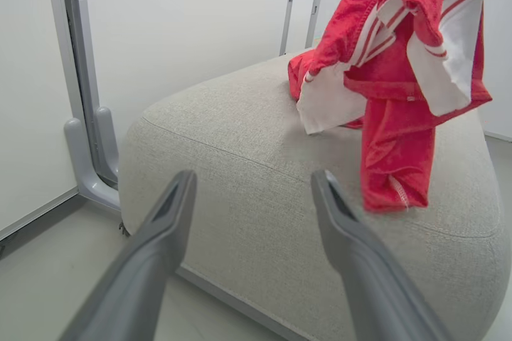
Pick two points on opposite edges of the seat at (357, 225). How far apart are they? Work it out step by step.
Real size ≈ 53.2 cm
Endpoints: (119, 152), (509, 272)
Apparent size = √((509 − 119)² + (272 − 152)²) = 408 px
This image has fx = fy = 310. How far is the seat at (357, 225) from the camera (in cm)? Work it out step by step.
Distance = focal length × real size / apparent size = 310 × 53.2 / 408 = 40.4 cm
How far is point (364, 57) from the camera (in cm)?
30.9
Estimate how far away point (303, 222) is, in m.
0.352
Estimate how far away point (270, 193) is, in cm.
36.8
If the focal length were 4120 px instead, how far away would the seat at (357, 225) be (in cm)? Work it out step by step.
Distance = focal length × real size / apparent size = 4120 × 53.2 / 408 = 537.2 cm
